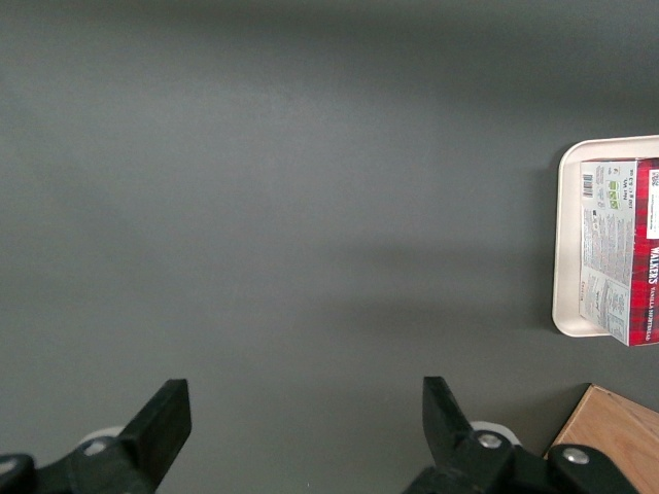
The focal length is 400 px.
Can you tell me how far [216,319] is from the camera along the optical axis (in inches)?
22.81

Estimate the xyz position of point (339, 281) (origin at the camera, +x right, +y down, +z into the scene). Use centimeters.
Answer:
(0.9, 4.1, 56.0)

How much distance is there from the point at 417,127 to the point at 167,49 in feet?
1.10

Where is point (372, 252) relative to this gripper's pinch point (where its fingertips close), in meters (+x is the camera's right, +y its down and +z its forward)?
(0.067, -0.052, 0.387)

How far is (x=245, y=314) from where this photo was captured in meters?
0.58

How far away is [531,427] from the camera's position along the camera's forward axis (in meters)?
0.59

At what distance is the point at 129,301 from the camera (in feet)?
1.90

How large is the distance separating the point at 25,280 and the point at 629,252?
0.79 m

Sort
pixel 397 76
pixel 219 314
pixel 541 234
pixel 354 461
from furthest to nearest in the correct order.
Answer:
pixel 354 461 > pixel 219 314 > pixel 541 234 > pixel 397 76

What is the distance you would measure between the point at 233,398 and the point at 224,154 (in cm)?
36.0

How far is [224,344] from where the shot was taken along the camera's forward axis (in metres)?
0.59

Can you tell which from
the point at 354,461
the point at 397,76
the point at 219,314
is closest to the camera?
the point at 397,76

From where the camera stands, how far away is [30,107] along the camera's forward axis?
1.731 ft

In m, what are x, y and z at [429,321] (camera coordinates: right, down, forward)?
(0.138, 0.098, 0.568)

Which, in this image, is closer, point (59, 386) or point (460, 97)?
point (460, 97)

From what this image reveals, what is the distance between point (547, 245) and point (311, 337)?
350mm

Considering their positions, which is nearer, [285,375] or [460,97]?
[460,97]

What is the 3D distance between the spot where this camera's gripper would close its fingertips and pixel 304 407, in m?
0.48

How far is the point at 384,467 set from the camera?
0.62m

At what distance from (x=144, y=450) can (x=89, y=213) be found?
0.54 m

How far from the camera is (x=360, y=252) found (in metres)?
0.55

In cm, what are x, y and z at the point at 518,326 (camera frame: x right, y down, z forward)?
(26.4, 10.6, 56.4)

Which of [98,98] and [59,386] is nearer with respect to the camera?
[98,98]

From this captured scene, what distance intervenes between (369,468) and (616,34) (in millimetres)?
681

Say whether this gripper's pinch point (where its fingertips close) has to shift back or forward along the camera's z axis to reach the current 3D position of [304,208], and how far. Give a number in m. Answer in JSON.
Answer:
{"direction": "forward", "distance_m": 0.378}

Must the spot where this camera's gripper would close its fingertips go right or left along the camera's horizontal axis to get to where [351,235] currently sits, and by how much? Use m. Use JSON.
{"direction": "right", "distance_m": 0.038}

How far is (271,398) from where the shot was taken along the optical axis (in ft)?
1.98
